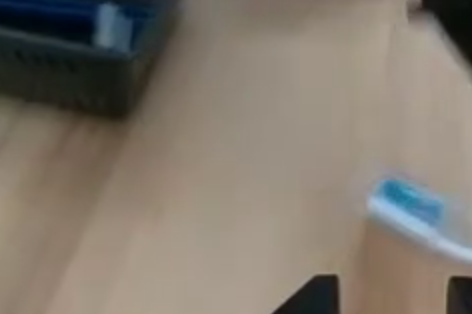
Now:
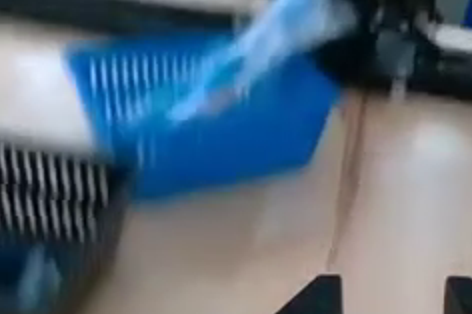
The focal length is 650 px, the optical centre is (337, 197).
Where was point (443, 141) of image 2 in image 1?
out of view
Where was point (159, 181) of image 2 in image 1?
out of view
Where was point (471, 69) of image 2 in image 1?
out of view
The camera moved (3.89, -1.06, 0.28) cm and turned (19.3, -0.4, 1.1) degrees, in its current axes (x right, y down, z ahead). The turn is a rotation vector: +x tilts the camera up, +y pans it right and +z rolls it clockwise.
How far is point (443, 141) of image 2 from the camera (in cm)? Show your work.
In image 1: out of view, so can't triangulate
Depth ≈ 50.3 cm
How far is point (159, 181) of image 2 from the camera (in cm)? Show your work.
In image 1: out of view, so can't triangulate
Depth ≈ 38.4 cm
